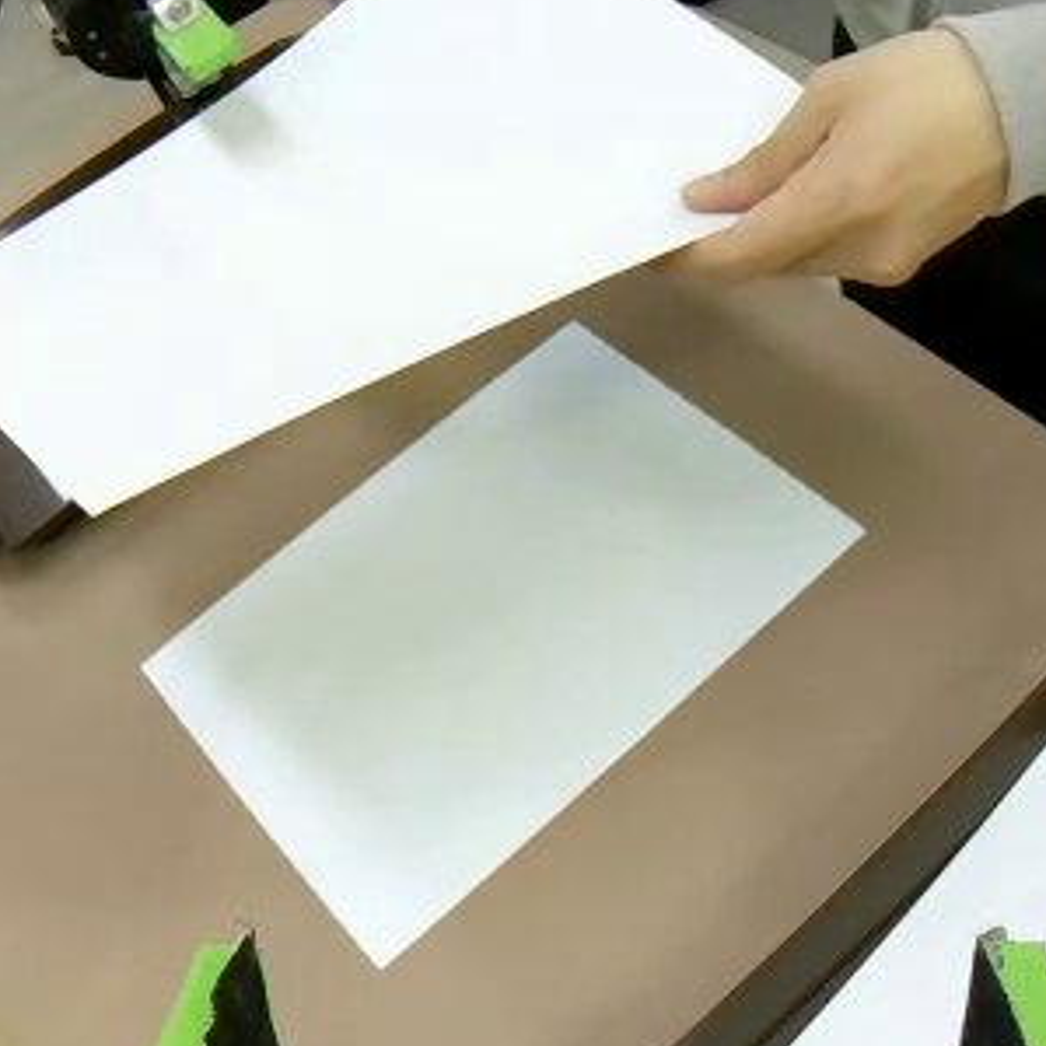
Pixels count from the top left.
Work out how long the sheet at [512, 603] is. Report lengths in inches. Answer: 11.5 in
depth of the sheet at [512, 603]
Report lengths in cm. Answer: 59.0 cm
